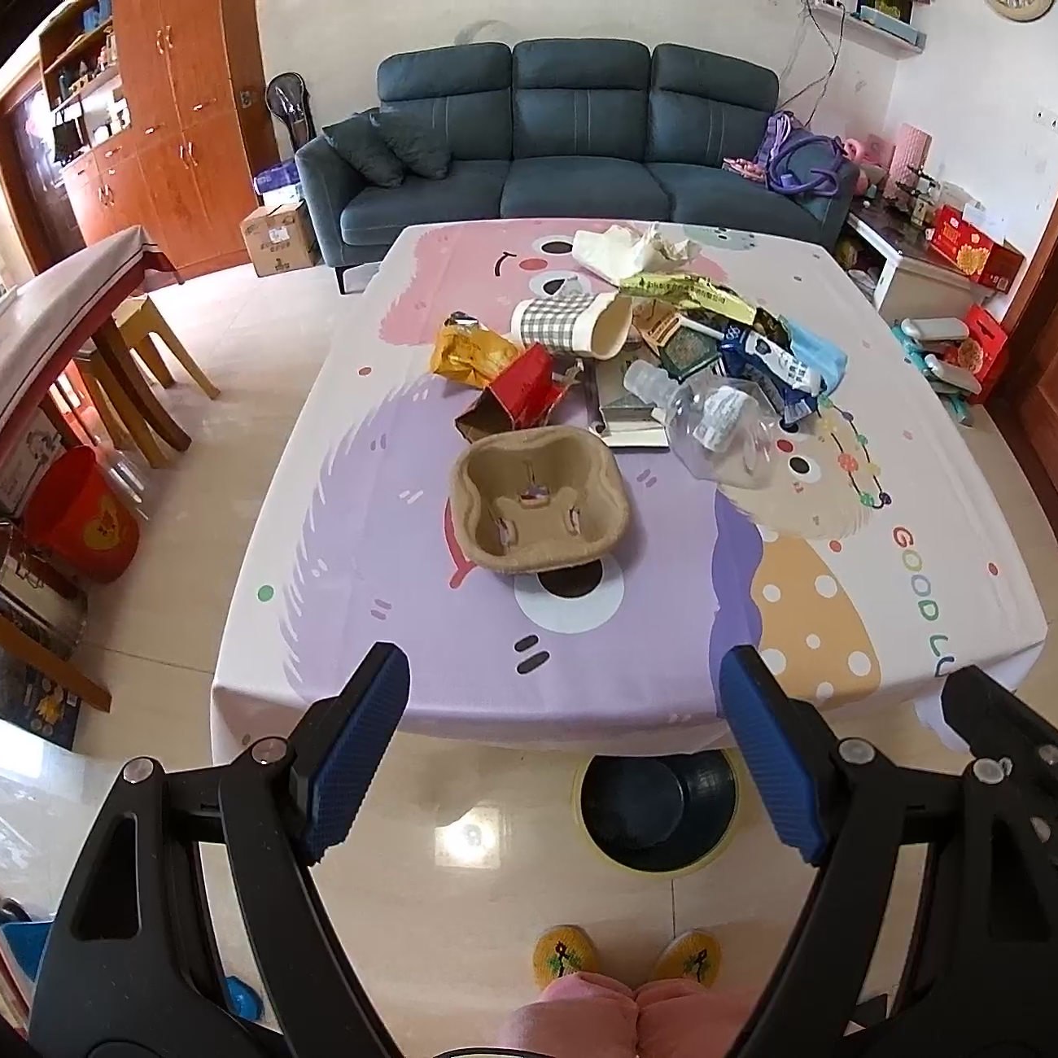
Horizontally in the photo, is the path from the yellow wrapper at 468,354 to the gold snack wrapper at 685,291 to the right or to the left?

Right

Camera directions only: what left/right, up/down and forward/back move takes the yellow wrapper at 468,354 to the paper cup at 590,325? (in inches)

Right by 3.9 inches, up by 0.3 inches, back by 1.8 inches

